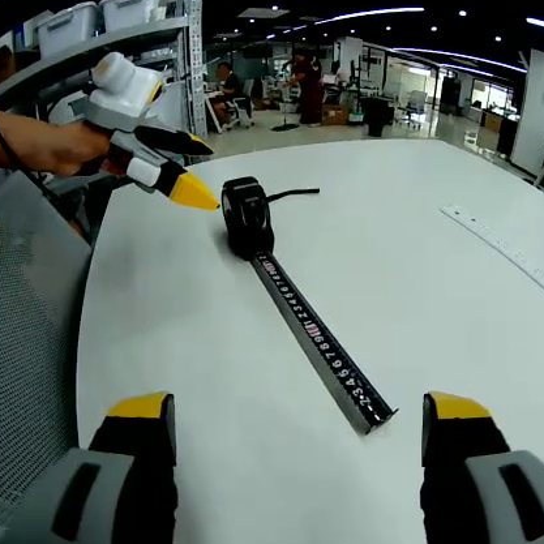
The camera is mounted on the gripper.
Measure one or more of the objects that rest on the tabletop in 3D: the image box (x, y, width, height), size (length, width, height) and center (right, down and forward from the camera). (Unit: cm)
- black tape measure: [222, 176, 173, 258], [27.1, 4.6, 7.7], [1.6, 0.8, 23.9] cm

